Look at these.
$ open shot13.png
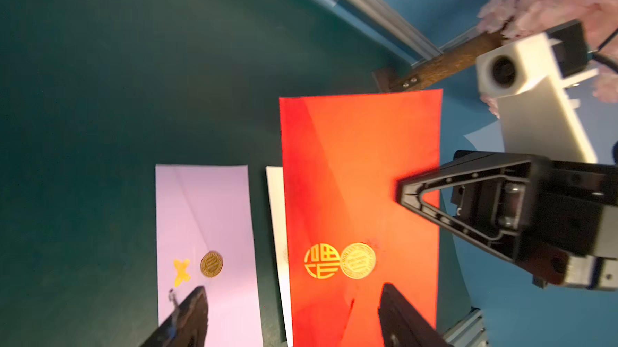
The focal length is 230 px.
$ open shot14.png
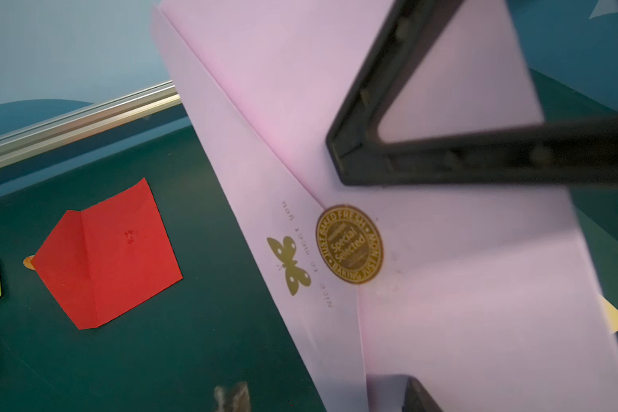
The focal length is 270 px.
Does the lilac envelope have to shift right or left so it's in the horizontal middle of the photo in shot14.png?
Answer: left
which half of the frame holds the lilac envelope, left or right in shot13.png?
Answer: left
